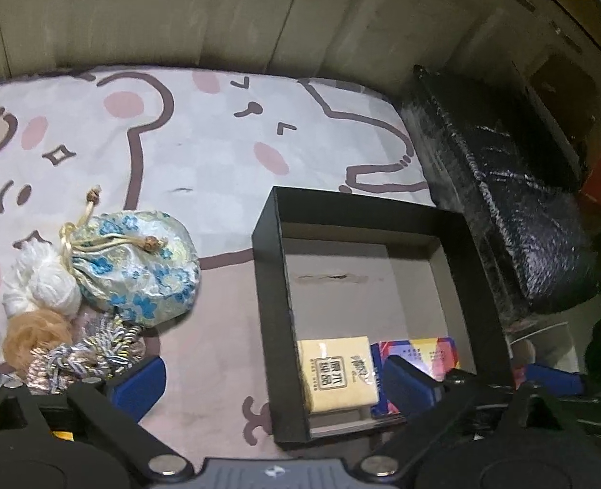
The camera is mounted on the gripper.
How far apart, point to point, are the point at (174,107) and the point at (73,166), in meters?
0.129 m.
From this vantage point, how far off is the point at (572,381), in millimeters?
196 mm.
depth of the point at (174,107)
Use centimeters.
35.7 cm.
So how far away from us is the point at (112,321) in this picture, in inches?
8.2 in.
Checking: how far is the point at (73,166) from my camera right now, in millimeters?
285 mm.
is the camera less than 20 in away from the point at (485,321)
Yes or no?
Yes.
